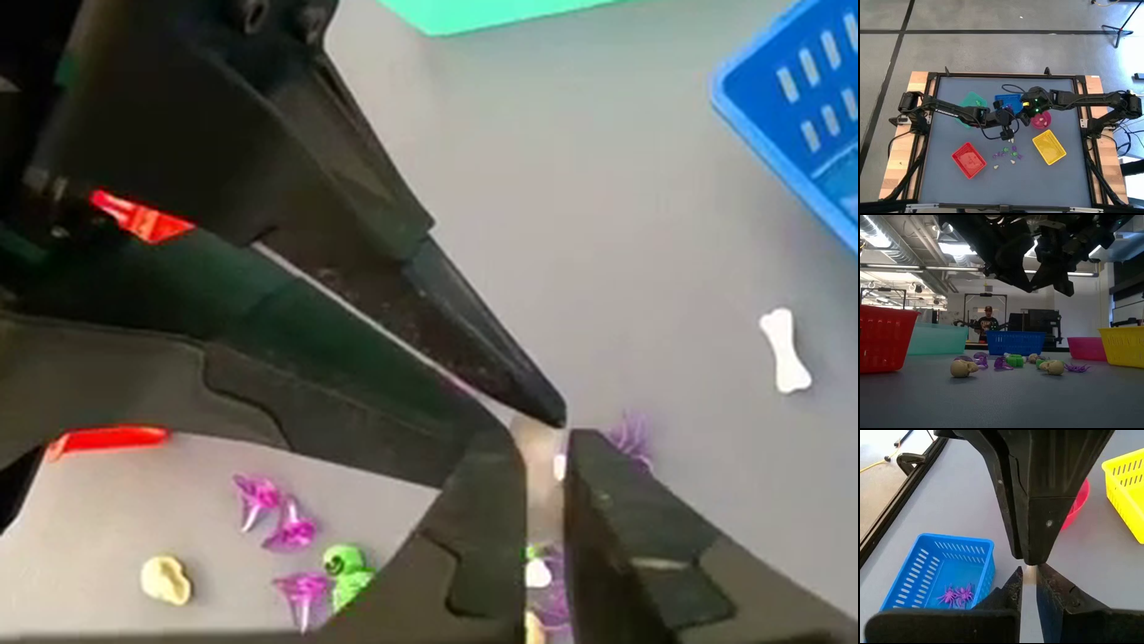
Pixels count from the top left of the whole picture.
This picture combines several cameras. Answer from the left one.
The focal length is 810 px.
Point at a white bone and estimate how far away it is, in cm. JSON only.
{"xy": [788, 350], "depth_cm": 23.8}
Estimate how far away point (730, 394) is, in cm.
24.8
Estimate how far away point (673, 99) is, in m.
0.286
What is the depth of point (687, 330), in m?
0.260
